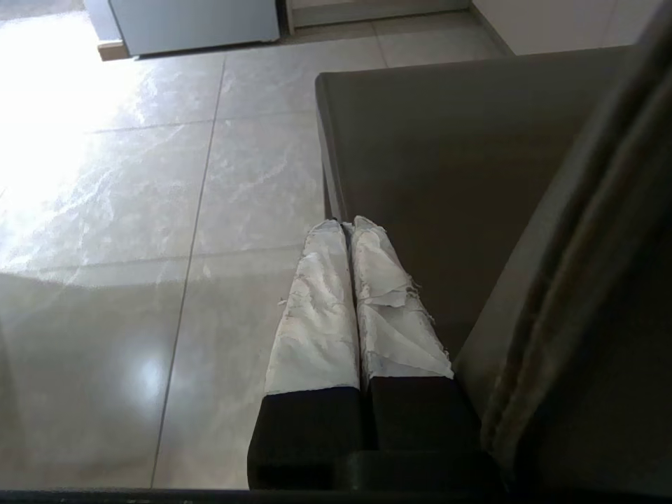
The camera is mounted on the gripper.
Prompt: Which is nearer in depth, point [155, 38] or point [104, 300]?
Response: point [104, 300]

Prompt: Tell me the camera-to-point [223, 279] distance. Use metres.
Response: 1.03

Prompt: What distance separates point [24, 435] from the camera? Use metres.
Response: 0.79

